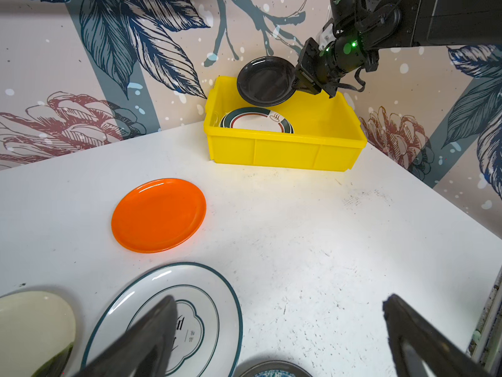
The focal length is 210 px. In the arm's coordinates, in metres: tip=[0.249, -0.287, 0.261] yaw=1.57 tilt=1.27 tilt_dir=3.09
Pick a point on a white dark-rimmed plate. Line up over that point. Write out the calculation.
White dark-rimmed plate: pixel (206, 347)
Going straight down, the gripper lands at: (247, 376)
Gap right in the picture: about -0.056 m
Gap up in the picture: about 0.026 m
Picture right, in the arm's axes = (cos(yaw), sin(yaw)) = (cos(1.57), sin(1.57)) = (0.001, 1.000)
Picture up, in the arm's axes = (-sin(yaw), cos(yaw)) = (-1.000, 0.001)
Move = gap right * picture right + gap up * picture up = -0.056 * (0.001, 1.000) + 0.026 * (-1.000, 0.001) = (-0.026, -0.056) m
Target = tip + move = (0.249, -0.287) + (-0.026, -0.056) = (0.223, -0.343) m
Length of the move = sqrt((-0.026)^2 + (-0.056)^2) = 0.062 m
Lined up before the move (within 0.02 m)? 0.062 >= 0.02, so no
